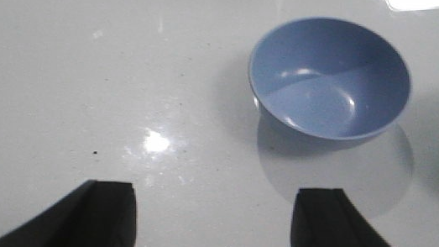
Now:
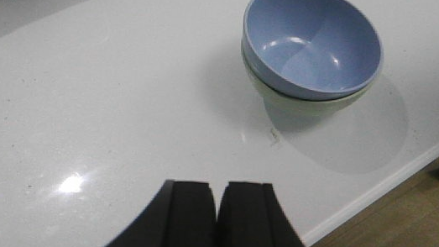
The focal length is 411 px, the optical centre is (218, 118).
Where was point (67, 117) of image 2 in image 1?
[238, 96]
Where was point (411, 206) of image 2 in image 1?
out of view
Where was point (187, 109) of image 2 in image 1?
hidden
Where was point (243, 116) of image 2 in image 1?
[429, 171]
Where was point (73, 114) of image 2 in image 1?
[244, 96]
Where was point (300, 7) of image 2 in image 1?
out of view
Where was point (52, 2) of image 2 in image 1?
out of view
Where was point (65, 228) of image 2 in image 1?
[206, 209]
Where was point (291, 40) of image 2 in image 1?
out of view
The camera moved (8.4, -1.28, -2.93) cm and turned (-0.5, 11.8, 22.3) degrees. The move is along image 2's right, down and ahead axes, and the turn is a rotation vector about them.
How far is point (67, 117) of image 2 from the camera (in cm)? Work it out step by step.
In image 1: (238, 96)
Lens distortion: small
Without the rotation = (238, 96) rotated by (0.5, -11.8, -22.3) degrees = (144, 103)
Disparity in x = 144 − 67 = 77 px
Pixels from centre = 144 − 218 = -74 px
Depth = (focal length × move right − pixels from centre × move ahead) ÷ disparity = (411 × 8.4 − (-74) × (-2.93)) ÷ 77 = (3452.4 − 216.82) ÷ 77 = 3235.58 ÷ 77 = 42.0 cm
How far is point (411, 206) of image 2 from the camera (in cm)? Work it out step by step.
In image 1: out of view, so can't triangulate
Depth ≈ 114.4 cm
